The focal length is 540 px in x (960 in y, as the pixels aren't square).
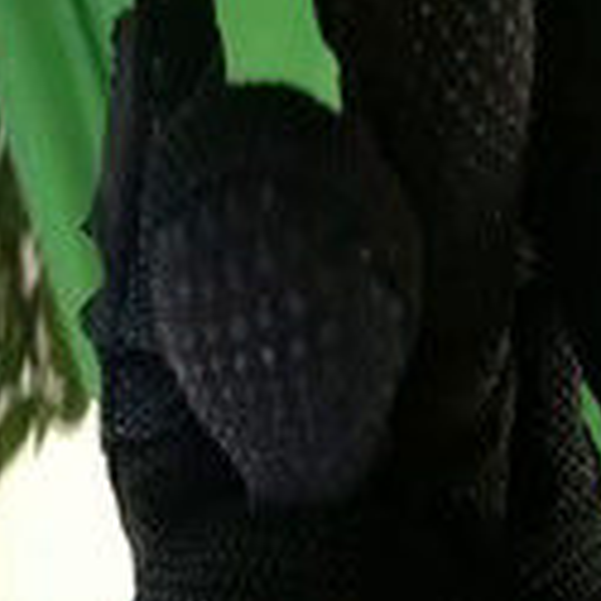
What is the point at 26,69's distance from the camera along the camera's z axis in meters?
1.367

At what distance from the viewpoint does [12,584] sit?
3212mm

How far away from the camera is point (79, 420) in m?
3.311

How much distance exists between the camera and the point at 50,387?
317.5 cm

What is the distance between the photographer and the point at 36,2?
4.392ft

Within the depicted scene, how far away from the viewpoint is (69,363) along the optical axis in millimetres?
3221

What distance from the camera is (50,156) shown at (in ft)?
4.597

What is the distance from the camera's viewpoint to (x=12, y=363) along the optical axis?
10.079ft
